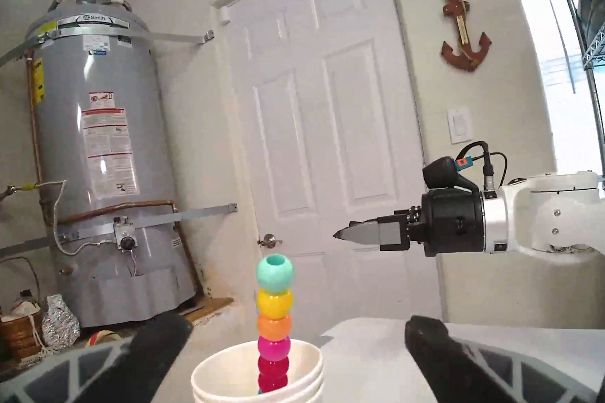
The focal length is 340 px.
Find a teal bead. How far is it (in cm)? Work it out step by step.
Location: (275, 273)
Edges: (275, 254), (275, 293)
Span in the image = 293 − 254 = 39 px
Real span ≈ 1.7 cm
Depth = focal length × real span / span in the image = 340 × 1.7 / 39 = 14.8 cm
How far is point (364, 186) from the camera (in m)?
1.339
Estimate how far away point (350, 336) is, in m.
0.573
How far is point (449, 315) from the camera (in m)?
1.239
